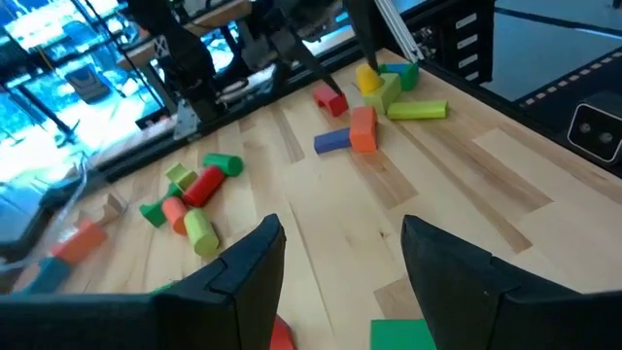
**If fog creeps into the image from the top edge, which of the small red block at x=328, y=100 or the green block at x=227, y=161 is swallowed first?
Options: the green block | the small red block**
the small red block

**To make space for a caption beside the small red block at x=328, y=100, away from the green block at x=227, y=161, should the image be padded on the right or left edge?
Options: right | left**
right

**If you stuck a marker halfway between the orange block at x=363, y=113 and the orange-red block at x=173, y=208, which side of the marker would the orange-red block at x=173, y=208 be on, right or left?
Options: right | left**
left

**If the green block at x=227, y=161 tows the small red block at x=328, y=100 behind it, which way is the pair heading in the image, right or left?
Options: right | left**
left

**After a horizontal flip of the image, would the orange-red block at x=173, y=208 sit on the left side of the orange block at x=363, y=113?
Options: no | yes**
no

**Turn the image upside down: which of the orange-red block at x=173, y=208 or the small red block at x=328, y=100 would now appear higher?
Options: the orange-red block | the small red block**
the orange-red block

